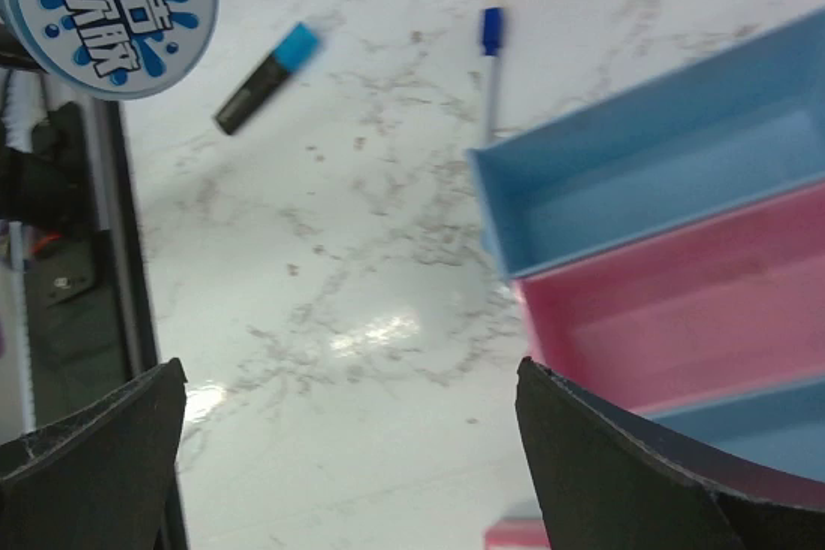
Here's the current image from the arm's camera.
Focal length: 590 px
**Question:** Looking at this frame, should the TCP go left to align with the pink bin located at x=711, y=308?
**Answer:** nope

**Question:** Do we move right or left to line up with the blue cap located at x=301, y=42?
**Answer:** left

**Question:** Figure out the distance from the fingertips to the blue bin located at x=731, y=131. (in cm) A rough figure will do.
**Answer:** 29 cm

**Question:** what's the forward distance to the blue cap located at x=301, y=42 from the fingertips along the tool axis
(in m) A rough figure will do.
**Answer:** 0.36 m

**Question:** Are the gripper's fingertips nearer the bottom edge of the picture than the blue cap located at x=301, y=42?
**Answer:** yep

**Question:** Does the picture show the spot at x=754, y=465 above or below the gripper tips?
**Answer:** below

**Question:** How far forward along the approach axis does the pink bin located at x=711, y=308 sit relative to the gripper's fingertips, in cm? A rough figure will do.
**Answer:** 12 cm

